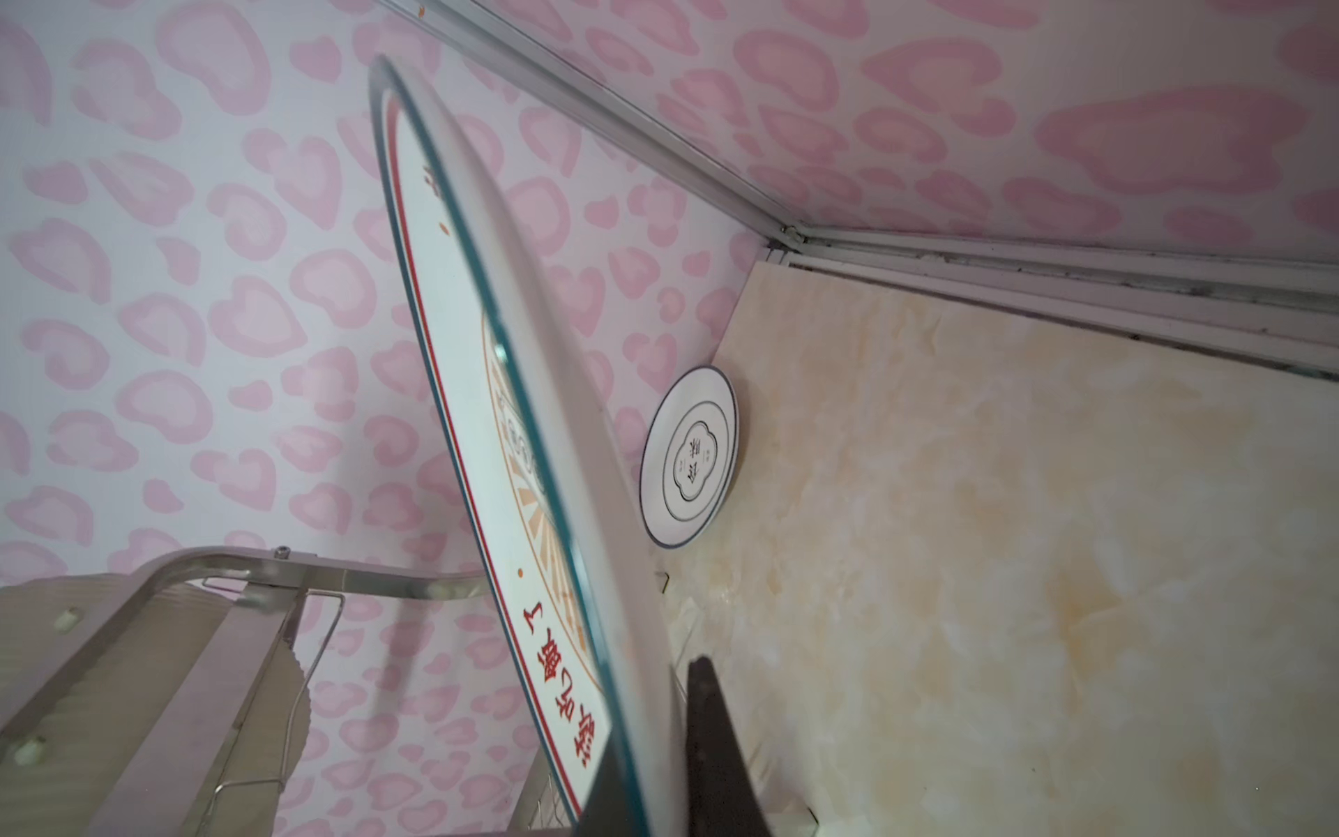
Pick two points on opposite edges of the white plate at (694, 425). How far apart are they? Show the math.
Actual span ≈ 19.8 cm
Edge pixels: (667, 547), (712, 366)
Span in the image = √((712 - 667)² + (547 - 366)²) = 187 px
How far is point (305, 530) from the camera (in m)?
0.536
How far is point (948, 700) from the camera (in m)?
0.259
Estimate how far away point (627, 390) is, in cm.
59.5
